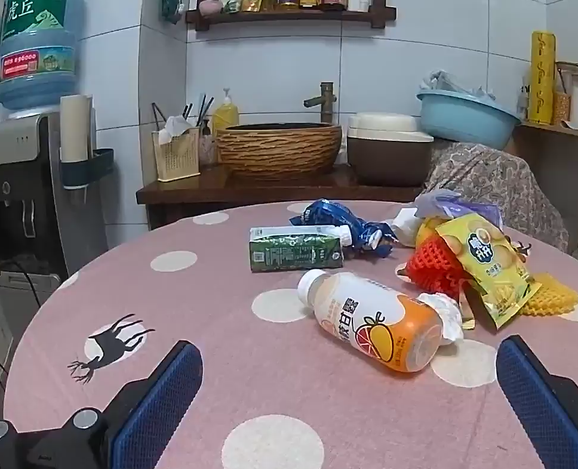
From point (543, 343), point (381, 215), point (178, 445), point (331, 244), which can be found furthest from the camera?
point (381, 215)

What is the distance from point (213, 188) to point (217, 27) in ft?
2.355

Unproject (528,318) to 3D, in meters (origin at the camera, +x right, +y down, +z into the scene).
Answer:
(0.261, 0.095, 0.335)

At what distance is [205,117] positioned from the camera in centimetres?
130.8

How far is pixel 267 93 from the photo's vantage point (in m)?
1.307

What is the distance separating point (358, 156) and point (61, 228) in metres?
0.814

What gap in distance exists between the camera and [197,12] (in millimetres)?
1155

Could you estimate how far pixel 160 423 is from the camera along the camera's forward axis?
0.084 m

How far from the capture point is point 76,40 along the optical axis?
0.844 metres

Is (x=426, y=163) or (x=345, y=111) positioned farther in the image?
(x=345, y=111)

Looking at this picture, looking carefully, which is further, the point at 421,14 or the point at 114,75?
the point at 421,14

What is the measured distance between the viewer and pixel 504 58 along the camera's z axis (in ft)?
3.839

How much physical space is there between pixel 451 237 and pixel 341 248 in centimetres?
15.1

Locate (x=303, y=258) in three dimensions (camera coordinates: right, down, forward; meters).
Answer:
(0.018, 0.031, 0.467)

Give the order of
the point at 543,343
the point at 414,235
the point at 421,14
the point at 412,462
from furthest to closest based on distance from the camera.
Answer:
the point at 421,14
the point at 414,235
the point at 543,343
the point at 412,462

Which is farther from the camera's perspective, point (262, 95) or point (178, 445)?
point (262, 95)

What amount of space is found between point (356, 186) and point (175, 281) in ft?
1.992

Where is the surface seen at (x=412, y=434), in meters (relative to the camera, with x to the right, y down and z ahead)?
(0.082, 0.142, 0.220)

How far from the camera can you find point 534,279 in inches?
14.41

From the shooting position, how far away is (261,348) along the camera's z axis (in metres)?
0.330

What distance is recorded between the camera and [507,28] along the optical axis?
3.683ft

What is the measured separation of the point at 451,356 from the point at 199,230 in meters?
0.470

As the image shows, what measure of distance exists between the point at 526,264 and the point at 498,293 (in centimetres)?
19.5
